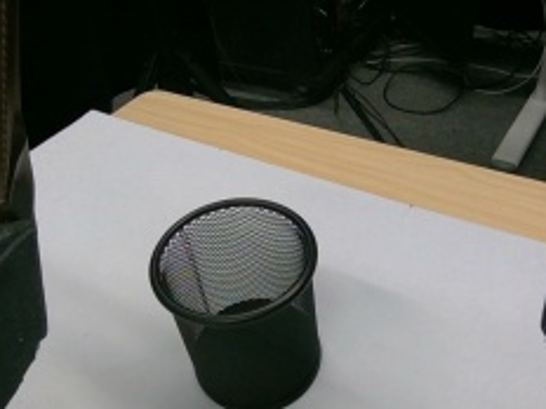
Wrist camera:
I'd like the distance from the camera to pixel column 511, row 50. In metres, please. Leave out the unit.
=> 1.9
Looking at this photo, what's the depth of pixel column 309, row 27 in metres? Leave out the unit.
=> 1.6
Compute the depth of pixel column 504, row 184 in camera coordinates. In metres, please. Leave out the unit.
=> 0.5
